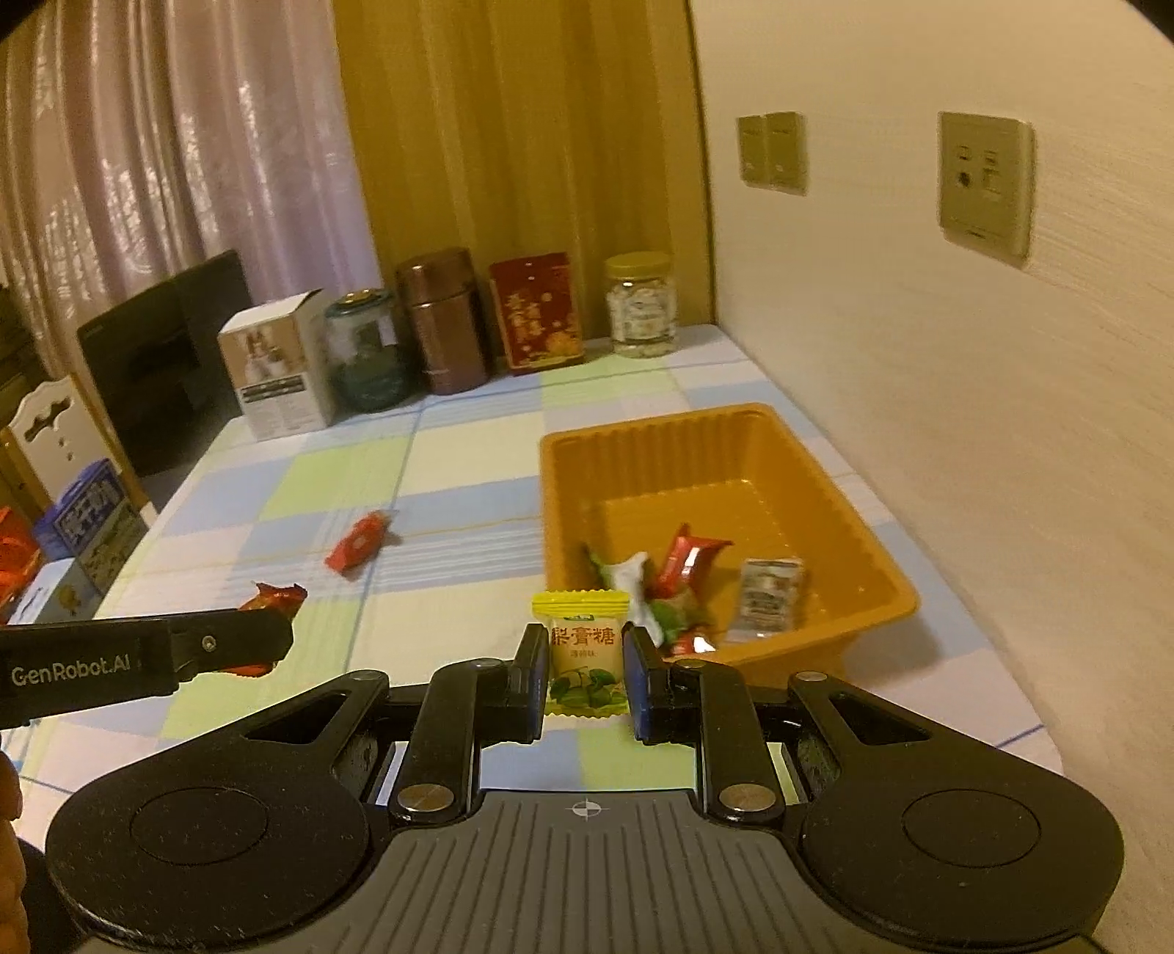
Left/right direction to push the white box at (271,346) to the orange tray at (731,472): right.
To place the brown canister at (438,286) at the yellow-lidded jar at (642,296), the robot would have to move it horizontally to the right in the image.
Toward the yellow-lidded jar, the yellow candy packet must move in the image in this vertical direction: up.
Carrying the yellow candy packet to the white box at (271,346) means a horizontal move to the left in the frame.
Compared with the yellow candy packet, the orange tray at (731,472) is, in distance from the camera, farther.
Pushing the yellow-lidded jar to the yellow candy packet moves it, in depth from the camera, closer
